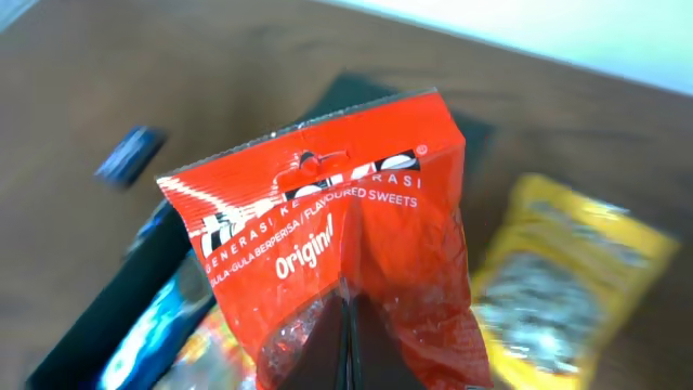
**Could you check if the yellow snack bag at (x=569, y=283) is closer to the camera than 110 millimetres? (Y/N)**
N

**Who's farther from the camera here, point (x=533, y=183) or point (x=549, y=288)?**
point (x=533, y=183)

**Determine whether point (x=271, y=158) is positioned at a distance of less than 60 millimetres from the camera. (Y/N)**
N

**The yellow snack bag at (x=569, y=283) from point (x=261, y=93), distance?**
approximately 391 millimetres

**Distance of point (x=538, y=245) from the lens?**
approximately 280 millimetres

